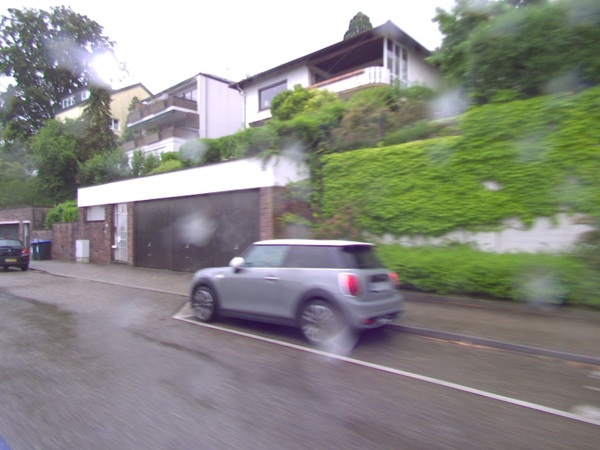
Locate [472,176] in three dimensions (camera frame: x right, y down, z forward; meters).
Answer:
(4.15, -1.14, 9.70)

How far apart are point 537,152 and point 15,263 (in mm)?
19487

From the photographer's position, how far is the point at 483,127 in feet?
31.1

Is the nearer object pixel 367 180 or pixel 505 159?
pixel 505 159

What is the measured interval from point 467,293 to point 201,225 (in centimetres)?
908

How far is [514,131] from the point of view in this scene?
29.7 ft

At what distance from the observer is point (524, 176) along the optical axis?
8899mm

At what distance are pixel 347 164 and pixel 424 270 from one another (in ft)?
15.1

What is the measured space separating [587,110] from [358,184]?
5570mm

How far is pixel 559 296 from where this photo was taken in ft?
22.9

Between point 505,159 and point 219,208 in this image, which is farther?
point 219,208

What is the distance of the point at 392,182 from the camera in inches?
435

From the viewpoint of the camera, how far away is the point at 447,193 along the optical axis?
10040mm

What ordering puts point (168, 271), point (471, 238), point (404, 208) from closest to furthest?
point (471, 238)
point (404, 208)
point (168, 271)

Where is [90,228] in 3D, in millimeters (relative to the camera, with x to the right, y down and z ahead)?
(-10261, 169, 19592)

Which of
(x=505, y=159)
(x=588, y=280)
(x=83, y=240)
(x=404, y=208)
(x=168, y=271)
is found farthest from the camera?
(x=83, y=240)

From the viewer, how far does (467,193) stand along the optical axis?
32.0 ft

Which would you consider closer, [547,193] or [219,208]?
[547,193]

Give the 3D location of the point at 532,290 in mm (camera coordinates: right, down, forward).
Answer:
(4084, 1114, 7092)

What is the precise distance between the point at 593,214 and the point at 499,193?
71.4 inches

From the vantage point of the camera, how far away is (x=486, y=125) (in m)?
9.44

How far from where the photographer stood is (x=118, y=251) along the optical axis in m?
18.2

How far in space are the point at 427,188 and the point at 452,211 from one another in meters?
0.93
